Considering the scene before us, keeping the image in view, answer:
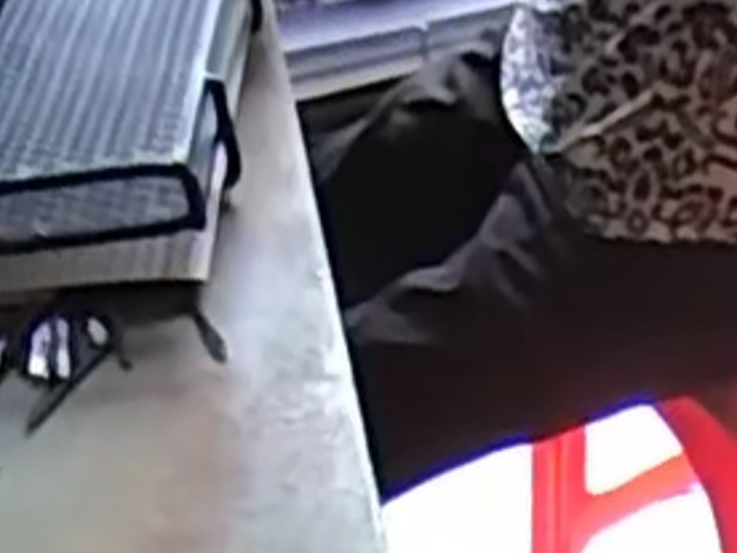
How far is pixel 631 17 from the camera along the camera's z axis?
3.100 feet

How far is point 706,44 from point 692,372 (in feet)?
0.60

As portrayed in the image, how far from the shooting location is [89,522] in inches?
26.31

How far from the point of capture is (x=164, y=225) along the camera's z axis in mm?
800

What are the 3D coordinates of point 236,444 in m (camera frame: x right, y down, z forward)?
(-0.054, 0.069, 0.707)

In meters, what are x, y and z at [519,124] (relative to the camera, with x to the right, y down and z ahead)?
(0.096, -0.096, 1.070)

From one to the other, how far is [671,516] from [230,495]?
0.74 m

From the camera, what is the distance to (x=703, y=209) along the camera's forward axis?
895mm

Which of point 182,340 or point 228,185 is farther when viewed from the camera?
point 228,185

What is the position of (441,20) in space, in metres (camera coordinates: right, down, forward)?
(0.102, -0.354, 2.345)

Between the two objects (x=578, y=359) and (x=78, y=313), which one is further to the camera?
(x=578, y=359)

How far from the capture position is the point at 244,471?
0.69m

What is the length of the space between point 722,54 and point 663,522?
0.56 meters

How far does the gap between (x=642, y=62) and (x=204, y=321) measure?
0.30 meters

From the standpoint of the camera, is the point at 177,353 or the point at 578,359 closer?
the point at 177,353

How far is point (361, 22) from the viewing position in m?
2.29

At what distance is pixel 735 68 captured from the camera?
0.88m

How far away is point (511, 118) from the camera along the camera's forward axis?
1.09 m

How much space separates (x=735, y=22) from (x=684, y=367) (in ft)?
0.63

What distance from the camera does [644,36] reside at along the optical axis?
3.047 feet

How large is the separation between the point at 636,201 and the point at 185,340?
27.3 cm
